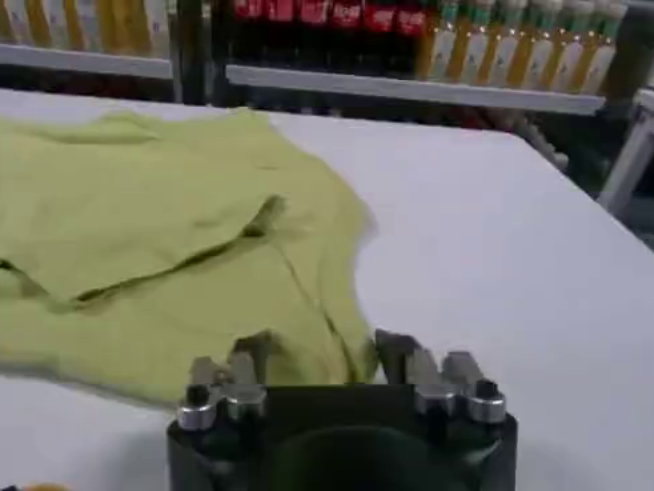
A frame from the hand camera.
1. Which of the point at 95,455 and the point at 601,171 is the camera farther from?
The point at 601,171
2. Along the viewing direction, how far away is the point at 205,67? A rough figure will do.
904 mm
3. How far is the point at 649,396 away from the point at 95,455? A rough figure will do.
270 mm
4. distance camera the point at 285,107
A rough figure will do.
1196 mm
5. Quick check: how far is the point at 285,107 from the point at 354,280? A rough figure will do.
999 mm
6. Estimate depth: the point at 184,284. A rough figure will do.
263 mm
7. Say the depth of the point at 649,396. A rough figure will do.
233 mm
